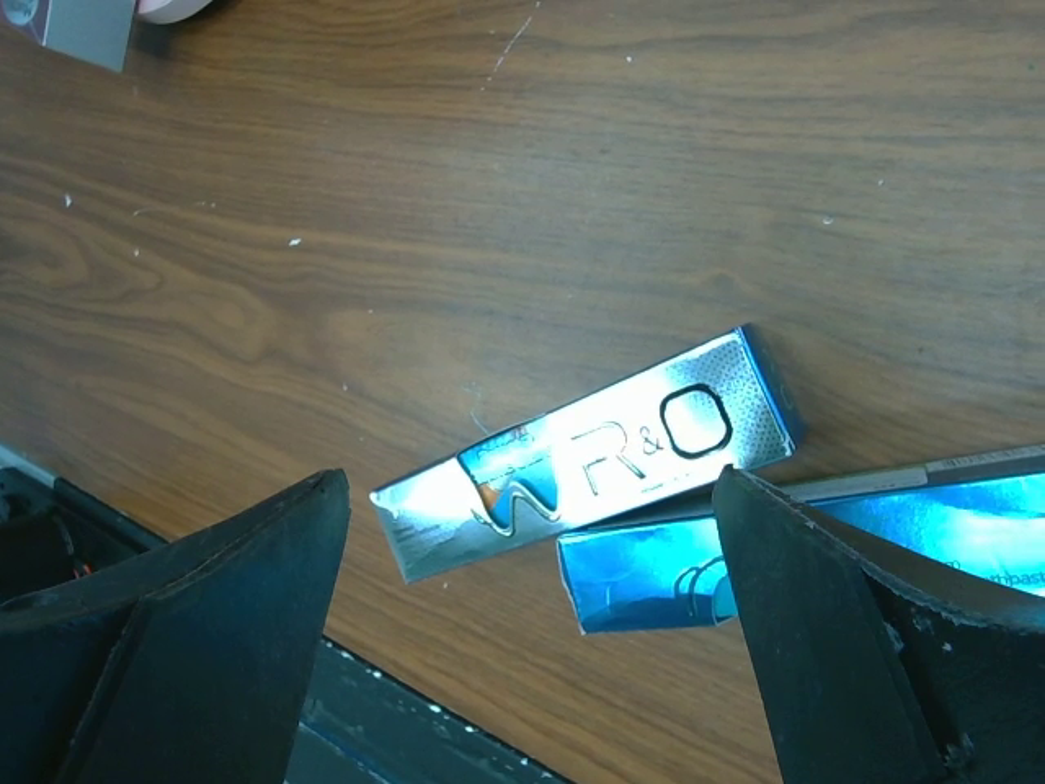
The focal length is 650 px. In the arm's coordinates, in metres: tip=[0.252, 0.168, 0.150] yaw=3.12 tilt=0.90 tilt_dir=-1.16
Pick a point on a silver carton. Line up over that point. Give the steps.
Silver carton: pixel (588, 466)
Going straight down, the gripper lands at: (657, 430)
Gap right in the image ~ -0.028 m
Gap up in the image ~ -0.016 m
Image right, in the arm's axes = (cos(yaw), sin(yaw)) = (cos(3.12), sin(3.12)) = (-1.000, 0.022)
Image up, in the arm's axes = (-sin(yaw), cos(yaw)) = (-0.022, -1.000)
Move = gap right * image right + gap up * image up = -0.028 * (-1.000, 0.022) + (-0.016) * (-0.022, -1.000) = (0.028, 0.015) m
Target = tip + move = (0.252, 0.168) + (0.028, 0.015) = (0.280, 0.183) m
Distance to move = sqrt(0.028**2 + 0.015**2) = 0.032 m
Lined up to begin with (within 0.02 m)? 0.032 >= 0.02, so no
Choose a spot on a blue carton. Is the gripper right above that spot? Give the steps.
Blue carton: pixel (938, 520)
Going straight down, the gripper lands at: (657, 430)
Gap right in the image ~ 0.089 m
Gap up in the image ~ -0.021 m
Image right, in the arm's axes = (cos(yaw), sin(yaw)) = (cos(3.12), sin(3.12)) = (-1.000, 0.022)
Image up, in the arm's axes = (-sin(yaw), cos(yaw)) = (-0.022, -1.000)
Move = gap right * image right + gap up * image up = 0.089 * (-1.000, 0.022) + (-0.021) * (-0.022, -1.000) = (-0.089, 0.023) m
Target = tip + move = (0.252, 0.168) + (-0.089, 0.023) = (0.163, 0.191) m
Distance to move = sqrt((-0.089)**2 + 0.023**2) = 0.092 m
Lined up (within 0.02 m)? 0.092 >= 0.02, so no
